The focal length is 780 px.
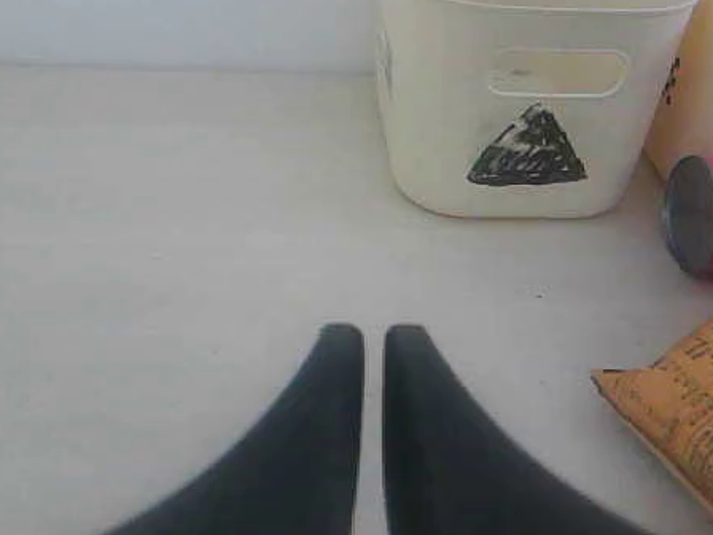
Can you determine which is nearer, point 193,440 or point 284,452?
point 284,452

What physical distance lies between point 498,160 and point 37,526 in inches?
11.92

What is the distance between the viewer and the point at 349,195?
517mm

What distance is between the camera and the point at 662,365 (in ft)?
1.082

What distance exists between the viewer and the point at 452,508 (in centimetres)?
6.8

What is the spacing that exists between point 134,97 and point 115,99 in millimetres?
14

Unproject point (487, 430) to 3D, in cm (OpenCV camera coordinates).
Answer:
(1.4, 1.7, 8.6)

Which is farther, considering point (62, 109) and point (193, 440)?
point (62, 109)

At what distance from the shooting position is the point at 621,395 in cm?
33.5

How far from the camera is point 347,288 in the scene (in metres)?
0.437

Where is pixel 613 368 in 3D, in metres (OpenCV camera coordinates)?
(0.128, 0.050, 0.394)

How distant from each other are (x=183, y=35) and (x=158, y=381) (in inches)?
14.42

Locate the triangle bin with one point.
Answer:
(522,61)

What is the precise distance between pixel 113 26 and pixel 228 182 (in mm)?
211

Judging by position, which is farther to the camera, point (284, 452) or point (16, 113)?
point (16, 113)

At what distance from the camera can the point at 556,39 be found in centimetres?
41.1

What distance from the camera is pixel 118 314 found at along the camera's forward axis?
41.3 centimetres

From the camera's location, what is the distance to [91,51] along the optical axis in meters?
0.648
